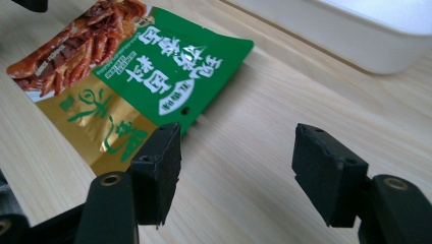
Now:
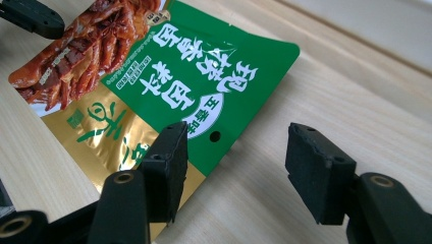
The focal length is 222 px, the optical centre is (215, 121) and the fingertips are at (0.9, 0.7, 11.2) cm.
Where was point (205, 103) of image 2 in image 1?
[179, 87]
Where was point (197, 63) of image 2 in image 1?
[174, 57]
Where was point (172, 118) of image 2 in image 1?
[151, 99]
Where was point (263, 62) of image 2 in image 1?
[226, 55]
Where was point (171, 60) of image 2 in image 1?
[153, 54]
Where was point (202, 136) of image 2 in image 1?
[175, 112]
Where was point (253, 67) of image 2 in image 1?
[218, 59]
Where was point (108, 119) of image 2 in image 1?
[96, 102]
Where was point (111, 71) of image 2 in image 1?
[101, 64]
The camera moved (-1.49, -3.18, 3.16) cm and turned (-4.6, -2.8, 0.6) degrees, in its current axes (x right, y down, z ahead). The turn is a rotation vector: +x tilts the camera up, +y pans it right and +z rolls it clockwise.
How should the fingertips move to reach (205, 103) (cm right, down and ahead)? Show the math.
In image 1: (179, 87)
Lens distortion: small
Without the rotation = (179, 87) rotated by (4.6, 2.8, -0.6) degrees = (189, 69)
Shift in y = 69 − 103 = -34 px
Pixels from centre = 69 − 121 = -52 px
Depth = (focal length × move down − pixels from centre × move ahead) / shift = (222 × (-3.18) − (-52) × 3.16) / (-34) = (-705.96 − (-164.32)) / (-34) = -541.64 / (-34) = 15.9 cm
Right of the camera = (x − centre x) × depth / focal length = (205 − 215) × 15.9 / 222 = -0.7 cm
Down from the camera = (y − centre y) × depth / focal length = (103 − 121) × 15.9 / 222 = -1.3 cm
From the fingertips = (right, down, depth) − fingertips = (-0.7, -1.3, 15.9) − (0.9, 0.7, 11.2) = (-1.6, -2.0, 4.7) cm
Is that point where the fingertips would close? no
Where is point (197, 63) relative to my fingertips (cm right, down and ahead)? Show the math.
In image 1: (174, 57)
Lens distortion: small
Without the rotation = (174, 57) rotated by (4.6, 2.8, -0.6) degrees = (183, 38)
Shift in y = 38 − 63 = -25 px
Pixels from centre = 38 − 121 = -83 px
Depth = (focal length × move down − pixels from centre × move ahead) / shift = (222 × (-3.18) − (-83) × 3.16) / (-25) = (-705.96 − (-262.28)) / (-25) = -443.68 / (-25) = 17.7 cm
Right of the camera = (x − centre x) × depth / focal length = (197 − 215) × 17.7 / 222 = -1.4 cm
Down from the camera = (y − centre y) × depth / focal length = (63 − 121) × 17.7 / 222 = -4.6 cm
From the fingertips = (right, down, depth) − fingertips = (-1.4, -4.6, 17.7) − (0.9, 0.7, 11.2) = (-2.3, -5.3, 6.5) cm
Is that point where the fingertips would close? no
